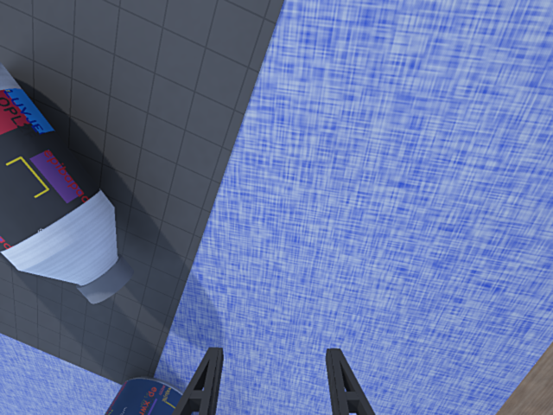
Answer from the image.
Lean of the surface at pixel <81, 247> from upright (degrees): 28
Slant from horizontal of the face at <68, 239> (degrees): 51
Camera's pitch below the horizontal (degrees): 58
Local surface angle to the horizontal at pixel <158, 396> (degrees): 90
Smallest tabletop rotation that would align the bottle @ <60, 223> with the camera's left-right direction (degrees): 62
